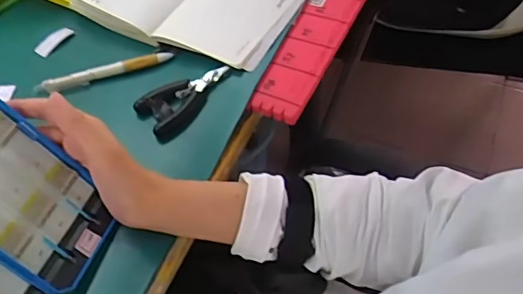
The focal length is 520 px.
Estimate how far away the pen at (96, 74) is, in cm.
54.5
